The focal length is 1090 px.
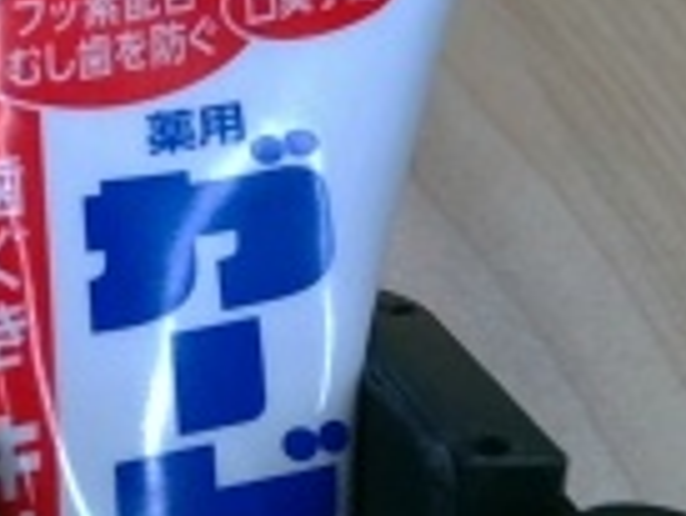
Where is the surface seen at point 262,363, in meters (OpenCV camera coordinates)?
(-0.006, 0.008, 0.079)

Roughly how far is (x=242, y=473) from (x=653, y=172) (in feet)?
0.376

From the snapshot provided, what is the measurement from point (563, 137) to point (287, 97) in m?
0.106

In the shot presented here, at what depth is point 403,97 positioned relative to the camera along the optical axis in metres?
0.080

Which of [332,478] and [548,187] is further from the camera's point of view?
[548,187]

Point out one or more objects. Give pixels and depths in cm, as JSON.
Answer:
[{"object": "white soft plastic toothpaste tube", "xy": [142, 313], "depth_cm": 7.5}]

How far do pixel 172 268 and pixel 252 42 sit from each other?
1.6cm

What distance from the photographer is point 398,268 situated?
0.162 meters

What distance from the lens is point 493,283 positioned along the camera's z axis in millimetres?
165

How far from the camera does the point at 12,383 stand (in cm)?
7.4

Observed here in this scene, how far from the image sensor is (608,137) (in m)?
0.178

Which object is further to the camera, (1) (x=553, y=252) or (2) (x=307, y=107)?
(1) (x=553, y=252)

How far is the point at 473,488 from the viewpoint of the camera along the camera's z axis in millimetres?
74

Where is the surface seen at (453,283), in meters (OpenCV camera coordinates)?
(0.015, 0.004, 0.164)

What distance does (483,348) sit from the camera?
16.2cm

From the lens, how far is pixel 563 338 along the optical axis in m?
0.166
